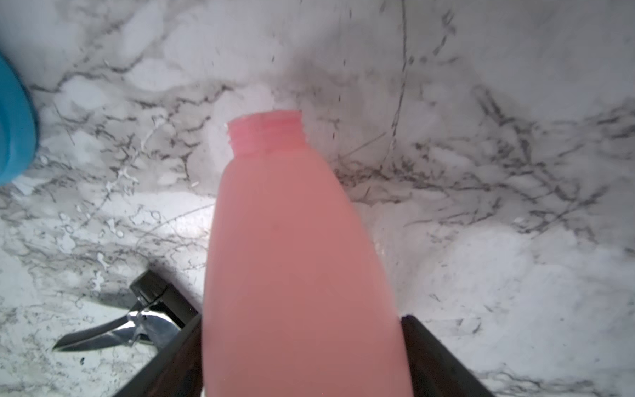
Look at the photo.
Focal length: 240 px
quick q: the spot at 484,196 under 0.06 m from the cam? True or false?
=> False
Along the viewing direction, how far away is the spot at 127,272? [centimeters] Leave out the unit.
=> 14.5
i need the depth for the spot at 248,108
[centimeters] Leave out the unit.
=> 10.8
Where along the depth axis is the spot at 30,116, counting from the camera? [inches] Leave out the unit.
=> 4.3
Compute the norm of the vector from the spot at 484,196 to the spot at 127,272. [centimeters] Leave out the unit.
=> 20.8
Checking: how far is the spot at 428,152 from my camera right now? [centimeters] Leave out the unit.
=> 11.1
